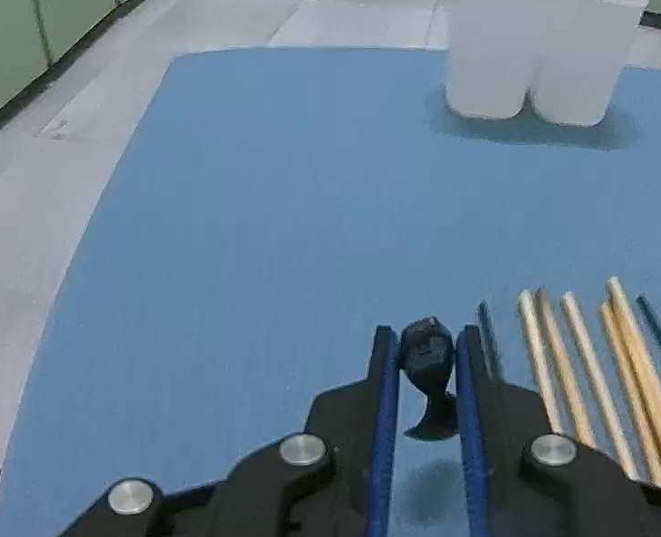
(1) Pixel column 128, row 206: how much farther than pixel column 363, row 306?
Solution: 0.066 metres.
(2) What's the distance from my viewpoint to pixel column 474, row 357?
Solution: 0.109 metres.
(3) How far apart are pixel column 619, row 225 and pixel column 474, row 357 in real space, point to point?
Solution: 0.301 metres.
